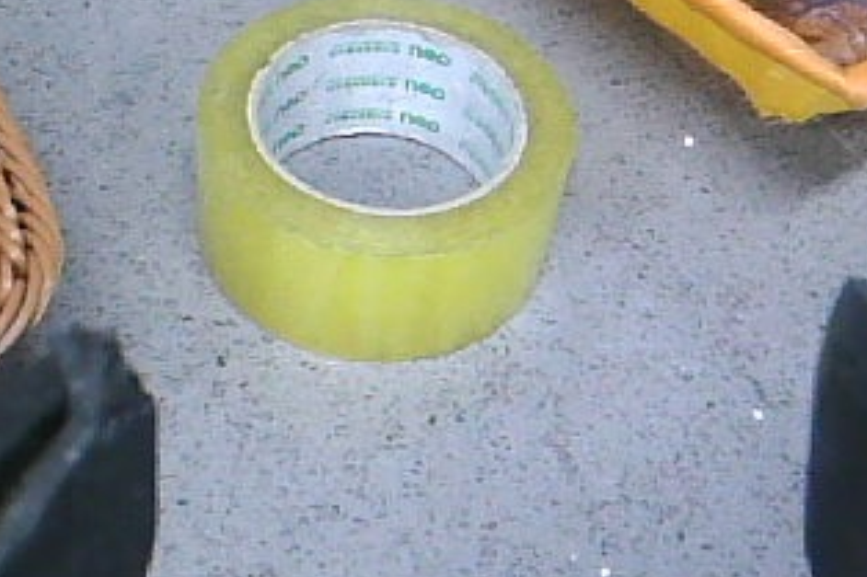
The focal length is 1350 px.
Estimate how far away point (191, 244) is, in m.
0.413
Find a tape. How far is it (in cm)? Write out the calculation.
Pixel: (363, 280)
Endpoints: (200, 175), (564, 175)
Size in pixels = 564 - 200 = 364 px
Physical size ≈ 10.2 cm
Distance = focal length * physical size / size in pixels = 1350 * 10.2 / 364 = 37.8 cm
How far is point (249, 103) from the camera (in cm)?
39.1
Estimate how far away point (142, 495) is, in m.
0.106
